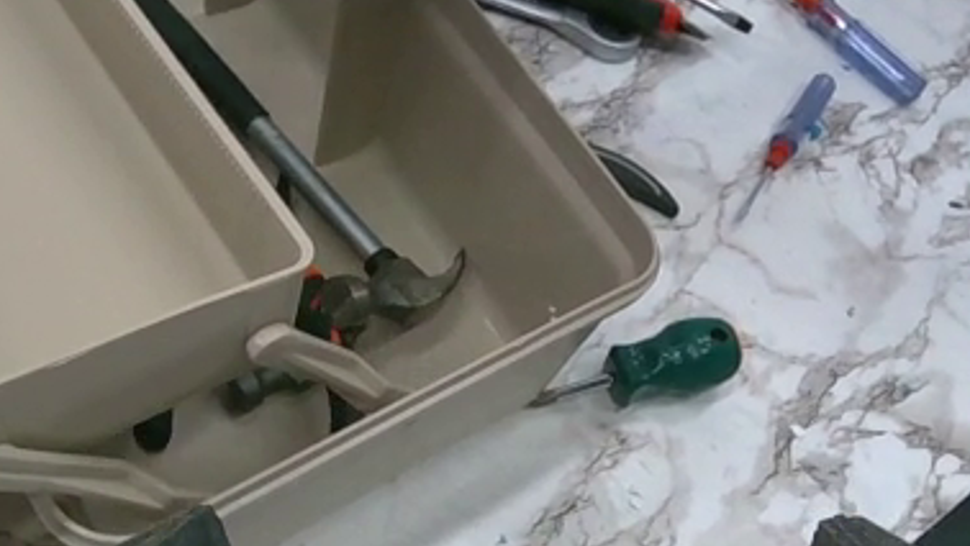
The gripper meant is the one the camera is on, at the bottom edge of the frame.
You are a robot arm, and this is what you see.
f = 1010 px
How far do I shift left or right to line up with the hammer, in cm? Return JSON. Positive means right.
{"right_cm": -6}
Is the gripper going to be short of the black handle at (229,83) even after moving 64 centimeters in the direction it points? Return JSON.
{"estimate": false}
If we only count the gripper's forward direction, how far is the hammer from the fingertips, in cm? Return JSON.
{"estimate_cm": 21}
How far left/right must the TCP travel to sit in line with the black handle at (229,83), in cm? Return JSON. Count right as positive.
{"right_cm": -14}
